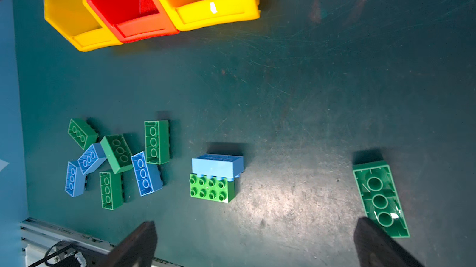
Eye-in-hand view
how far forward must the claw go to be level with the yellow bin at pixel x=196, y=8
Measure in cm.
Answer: 21.5 centimetres.
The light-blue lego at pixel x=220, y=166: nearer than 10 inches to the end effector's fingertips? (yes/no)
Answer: Yes.
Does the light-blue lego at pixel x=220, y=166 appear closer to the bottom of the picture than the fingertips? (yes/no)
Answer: No.
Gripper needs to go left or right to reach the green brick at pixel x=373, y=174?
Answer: Right.
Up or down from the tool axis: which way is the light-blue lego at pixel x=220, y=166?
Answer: Down.
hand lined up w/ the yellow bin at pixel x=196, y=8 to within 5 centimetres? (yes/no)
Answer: No.
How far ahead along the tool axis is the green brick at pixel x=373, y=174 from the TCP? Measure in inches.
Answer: 3.4 inches.
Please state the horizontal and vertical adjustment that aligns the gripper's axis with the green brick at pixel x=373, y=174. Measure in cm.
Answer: 12.3 centimetres to the right; 4.4 centimetres down.
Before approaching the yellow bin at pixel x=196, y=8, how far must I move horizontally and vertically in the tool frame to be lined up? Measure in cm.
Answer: 5.8 centimetres to the left; 9.0 centimetres up.
